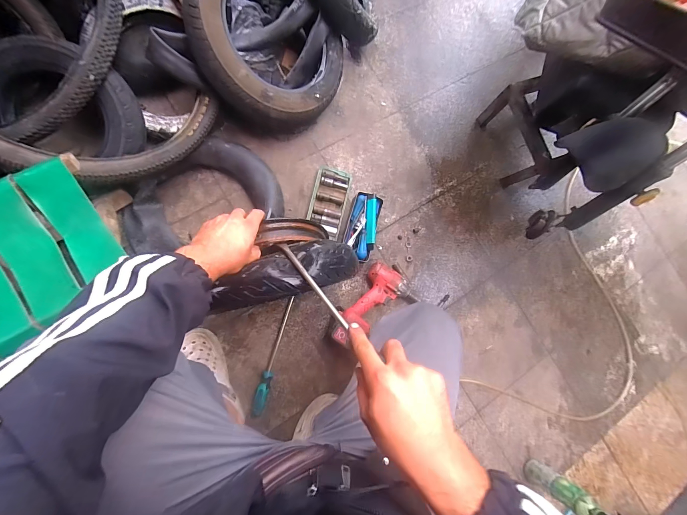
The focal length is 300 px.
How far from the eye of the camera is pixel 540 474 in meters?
0.825

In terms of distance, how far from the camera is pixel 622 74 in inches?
24.34

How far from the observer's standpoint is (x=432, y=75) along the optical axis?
98.8cm

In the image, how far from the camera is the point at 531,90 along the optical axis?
2.673ft

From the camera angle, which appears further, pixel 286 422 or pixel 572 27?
pixel 286 422

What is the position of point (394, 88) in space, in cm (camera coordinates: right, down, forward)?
(16.4, -53.9, 96.1)

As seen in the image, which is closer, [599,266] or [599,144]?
[599,144]

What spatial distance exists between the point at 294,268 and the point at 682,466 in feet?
4.821

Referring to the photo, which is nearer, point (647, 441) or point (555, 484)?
point (555, 484)

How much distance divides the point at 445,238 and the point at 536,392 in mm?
548

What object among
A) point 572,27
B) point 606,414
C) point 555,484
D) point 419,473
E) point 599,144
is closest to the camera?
point 419,473

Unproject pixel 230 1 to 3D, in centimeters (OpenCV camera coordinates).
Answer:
(-30.1, -68.6, 80.4)

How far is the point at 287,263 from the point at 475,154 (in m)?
0.760

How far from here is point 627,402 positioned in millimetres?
965

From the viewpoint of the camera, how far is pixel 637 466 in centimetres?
96.7

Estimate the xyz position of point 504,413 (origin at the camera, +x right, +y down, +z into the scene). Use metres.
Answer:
(0.482, 0.466, 0.899)

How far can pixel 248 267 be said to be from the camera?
1.634 ft

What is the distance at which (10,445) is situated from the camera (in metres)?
0.192

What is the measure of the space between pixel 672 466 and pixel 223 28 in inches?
72.33

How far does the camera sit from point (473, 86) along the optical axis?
39.27 inches

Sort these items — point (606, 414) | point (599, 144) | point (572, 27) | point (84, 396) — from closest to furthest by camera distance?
1. point (84, 396)
2. point (599, 144)
3. point (572, 27)
4. point (606, 414)

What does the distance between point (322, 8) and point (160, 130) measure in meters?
0.519

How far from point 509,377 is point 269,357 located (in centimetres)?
71.1
